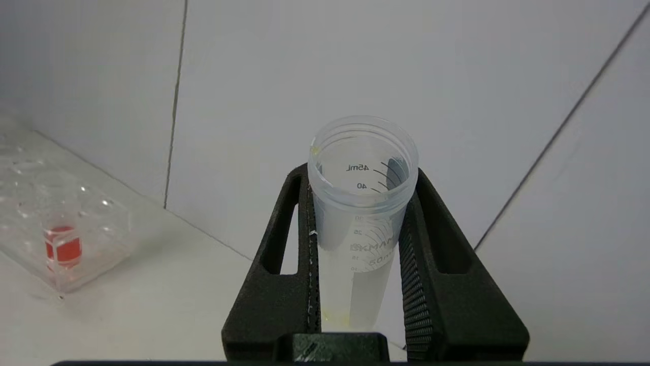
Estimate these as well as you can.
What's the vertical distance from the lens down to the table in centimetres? 34.5
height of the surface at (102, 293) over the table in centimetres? 0.0
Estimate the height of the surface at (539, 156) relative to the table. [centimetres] 29.2
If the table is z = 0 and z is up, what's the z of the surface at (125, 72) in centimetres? 18.2
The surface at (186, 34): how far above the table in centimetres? 26.2
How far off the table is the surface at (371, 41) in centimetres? 32.7
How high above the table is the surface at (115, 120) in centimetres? 10.4
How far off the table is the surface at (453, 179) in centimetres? 24.0
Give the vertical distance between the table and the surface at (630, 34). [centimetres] 39.7
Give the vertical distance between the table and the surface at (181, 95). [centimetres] 18.9
